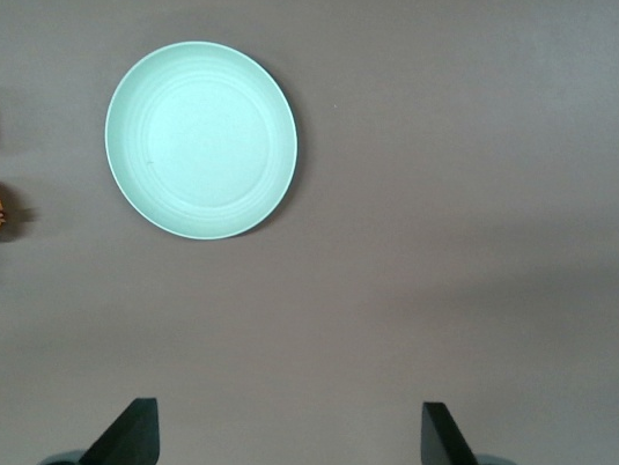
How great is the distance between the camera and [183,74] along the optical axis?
53.3 cm

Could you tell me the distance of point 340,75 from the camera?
532mm

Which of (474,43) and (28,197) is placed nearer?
(474,43)

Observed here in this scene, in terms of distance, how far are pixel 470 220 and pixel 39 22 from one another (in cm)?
56.7

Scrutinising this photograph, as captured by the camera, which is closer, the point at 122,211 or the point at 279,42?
the point at 279,42

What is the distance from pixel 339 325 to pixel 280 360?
9.4 cm

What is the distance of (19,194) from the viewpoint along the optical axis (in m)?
0.579

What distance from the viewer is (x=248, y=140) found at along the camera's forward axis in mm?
546

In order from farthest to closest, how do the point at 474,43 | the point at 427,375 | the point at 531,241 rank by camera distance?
the point at 427,375, the point at 531,241, the point at 474,43

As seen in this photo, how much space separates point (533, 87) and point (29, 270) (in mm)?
676

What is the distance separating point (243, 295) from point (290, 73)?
283mm

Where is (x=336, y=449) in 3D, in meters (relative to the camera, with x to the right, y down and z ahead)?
(0.038, 0.309, 0.624)

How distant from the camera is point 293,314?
0.589 m

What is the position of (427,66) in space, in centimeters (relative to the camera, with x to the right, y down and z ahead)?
(13.8, -19.4, 52.4)

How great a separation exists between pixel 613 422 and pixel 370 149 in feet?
1.656

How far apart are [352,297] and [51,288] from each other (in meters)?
0.400

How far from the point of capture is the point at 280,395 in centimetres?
61.2

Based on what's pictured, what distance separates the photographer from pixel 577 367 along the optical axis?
58.1 cm

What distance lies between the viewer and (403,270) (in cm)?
57.0

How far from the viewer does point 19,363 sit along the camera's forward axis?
2.045 ft

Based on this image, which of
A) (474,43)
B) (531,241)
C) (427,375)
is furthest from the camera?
(427,375)

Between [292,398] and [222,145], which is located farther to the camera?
[292,398]

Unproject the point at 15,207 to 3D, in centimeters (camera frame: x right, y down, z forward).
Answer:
(-37.7, -3.2, 58.3)
